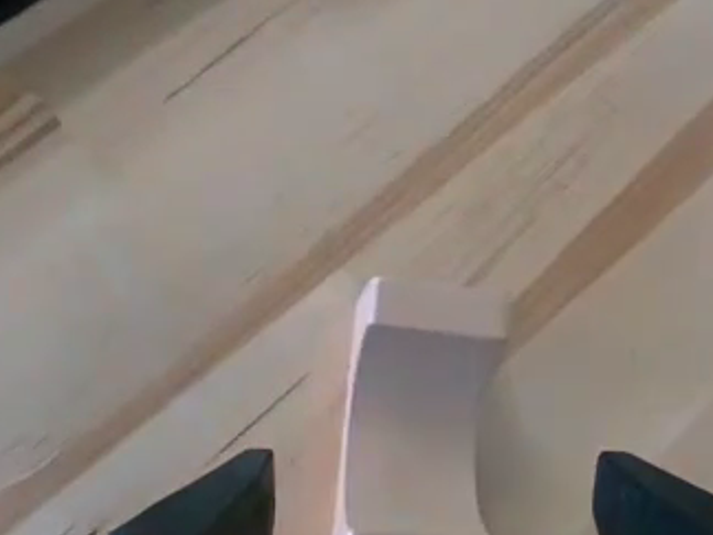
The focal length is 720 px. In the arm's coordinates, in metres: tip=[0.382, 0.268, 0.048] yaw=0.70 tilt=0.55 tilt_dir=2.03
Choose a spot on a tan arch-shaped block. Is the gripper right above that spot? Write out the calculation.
Tan arch-shaped block: pixel (419, 456)
Where the gripper would land: (397, 491)
Error right in the image ≈ 0.006 m
Error up in the image ≈ 0.008 m
Image right, in the arm's axes = (cos(yaw), sin(yaw)) = (cos(0.70), sin(0.70)) = (0.765, 0.644)
Image up, in the arm's axes = (-sin(yaw), cos(yaw)) = (-0.644, 0.765)
Move = error right * image right + error up * image up = 0.006 * (0.765, 0.644) + 0.008 * (-0.644, 0.765) = (-0.001, 0.010) m
Goal = tip + move = (0.382, 0.268) + (-0.001, 0.010) = (0.381, 0.278) m
Distance to move = sqrt((-0.001)^2 + 0.010^2) = 0.010 m
Lined up (within 0.02 m)? 0.010 < 0.02, so yes
